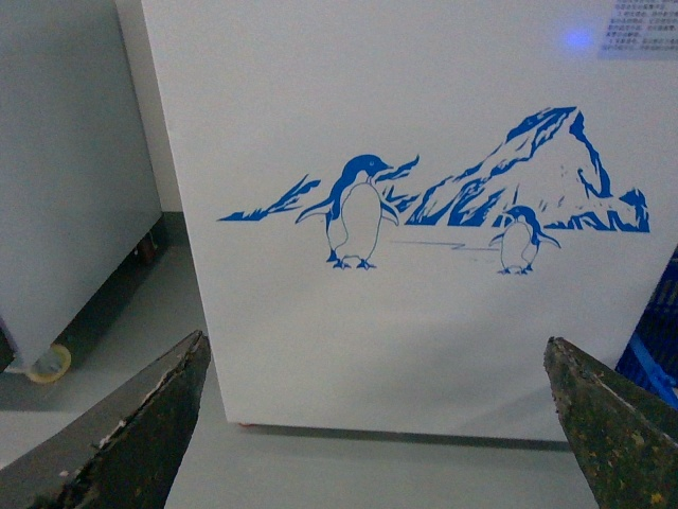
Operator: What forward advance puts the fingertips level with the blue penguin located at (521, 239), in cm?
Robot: ~28.2 cm
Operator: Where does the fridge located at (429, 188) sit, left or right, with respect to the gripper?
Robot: Right
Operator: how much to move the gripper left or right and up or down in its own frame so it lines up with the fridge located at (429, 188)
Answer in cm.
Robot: Right by 7.4 cm, then down by 6.5 cm
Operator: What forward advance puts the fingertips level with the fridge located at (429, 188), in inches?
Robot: ~11.3 in
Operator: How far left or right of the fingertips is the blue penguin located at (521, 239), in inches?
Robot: Right by 6.6 in
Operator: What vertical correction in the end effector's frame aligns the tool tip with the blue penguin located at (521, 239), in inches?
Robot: Down by 4.5 in
